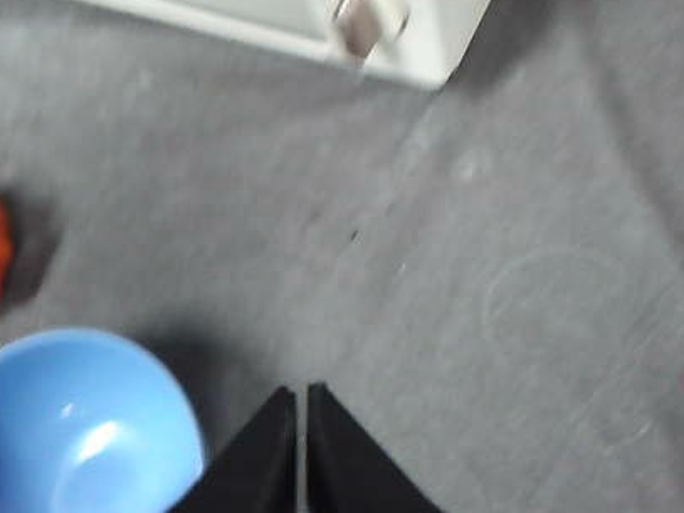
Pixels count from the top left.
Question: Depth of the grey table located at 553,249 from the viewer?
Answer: 34.4 cm.

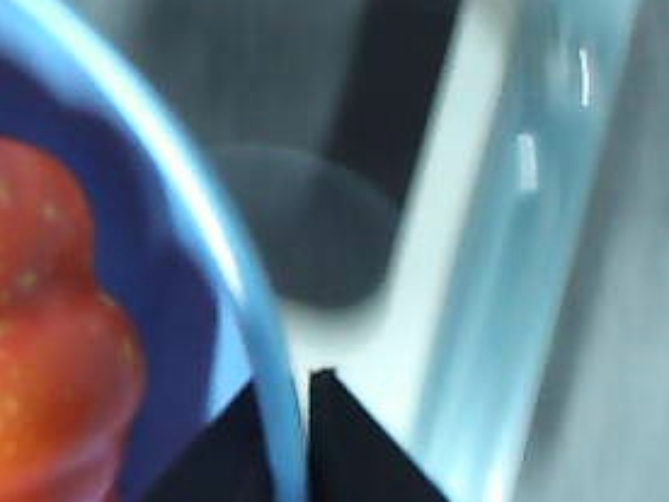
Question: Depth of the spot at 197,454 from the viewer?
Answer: 10.2 cm.

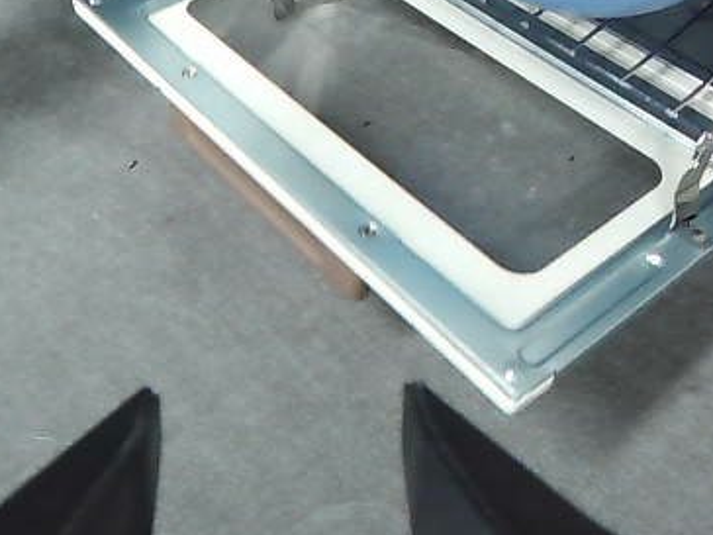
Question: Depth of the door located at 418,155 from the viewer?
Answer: 42.7 cm.

